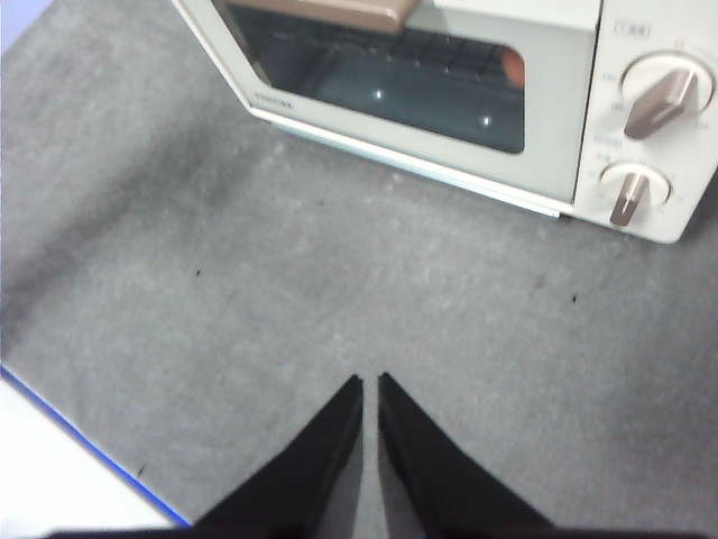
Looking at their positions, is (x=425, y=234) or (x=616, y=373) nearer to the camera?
(x=616, y=373)

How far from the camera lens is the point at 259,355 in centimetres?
38.9

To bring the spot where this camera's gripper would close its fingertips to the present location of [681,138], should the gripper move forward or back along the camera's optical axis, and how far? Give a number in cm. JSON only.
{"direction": "forward", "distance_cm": 11.6}

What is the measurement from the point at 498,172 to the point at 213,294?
0.248 metres

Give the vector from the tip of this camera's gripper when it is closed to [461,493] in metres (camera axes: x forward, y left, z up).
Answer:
(-0.051, -0.012, -0.002)

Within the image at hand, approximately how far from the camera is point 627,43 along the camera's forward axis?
210mm

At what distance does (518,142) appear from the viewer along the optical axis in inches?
12.24

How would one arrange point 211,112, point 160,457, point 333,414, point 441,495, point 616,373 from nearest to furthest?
point 441,495 → point 333,414 → point 616,373 → point 160,457 → point 211,112

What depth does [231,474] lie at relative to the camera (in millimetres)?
355

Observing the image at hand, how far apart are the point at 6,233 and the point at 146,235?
0.583ft

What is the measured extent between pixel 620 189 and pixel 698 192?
3.7 centimetres

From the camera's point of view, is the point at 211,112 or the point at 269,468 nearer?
the point at 269,468

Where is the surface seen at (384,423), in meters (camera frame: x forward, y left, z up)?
(0.100, -0.003, -0.031)

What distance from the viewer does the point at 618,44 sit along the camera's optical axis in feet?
0.698

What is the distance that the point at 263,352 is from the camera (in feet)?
1.278

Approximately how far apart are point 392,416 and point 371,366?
0.268m

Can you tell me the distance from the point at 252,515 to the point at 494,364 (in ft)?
0.957

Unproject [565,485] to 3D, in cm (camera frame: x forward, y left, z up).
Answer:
(29.9, -11.7, -12.8)

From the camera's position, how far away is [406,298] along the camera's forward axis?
37.7 cm

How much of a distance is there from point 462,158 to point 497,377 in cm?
15.3

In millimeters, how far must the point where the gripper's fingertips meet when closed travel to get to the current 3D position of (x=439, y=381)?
232

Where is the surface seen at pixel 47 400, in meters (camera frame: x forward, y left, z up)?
(0.424, 0.267, -0.110)

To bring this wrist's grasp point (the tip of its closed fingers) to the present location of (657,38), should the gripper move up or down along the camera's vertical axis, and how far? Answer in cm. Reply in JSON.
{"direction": "up", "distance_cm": 12.1}

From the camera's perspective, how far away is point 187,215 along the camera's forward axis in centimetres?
47.2

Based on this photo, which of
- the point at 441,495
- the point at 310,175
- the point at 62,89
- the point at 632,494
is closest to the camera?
the point at 441,495

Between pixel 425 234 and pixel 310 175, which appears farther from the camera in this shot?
pixel 310 175

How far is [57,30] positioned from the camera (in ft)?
2.209
